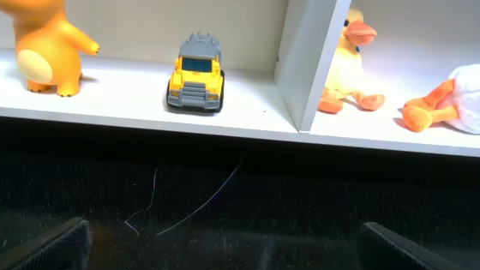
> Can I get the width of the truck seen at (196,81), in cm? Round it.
5 centimeters.
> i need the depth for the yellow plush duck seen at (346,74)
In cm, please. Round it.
34 centimeters.
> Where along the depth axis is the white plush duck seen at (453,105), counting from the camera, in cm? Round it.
31 centimeters.
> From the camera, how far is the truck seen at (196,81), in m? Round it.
0.29 meters.
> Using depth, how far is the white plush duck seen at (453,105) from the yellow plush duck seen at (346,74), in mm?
118 millimeters.
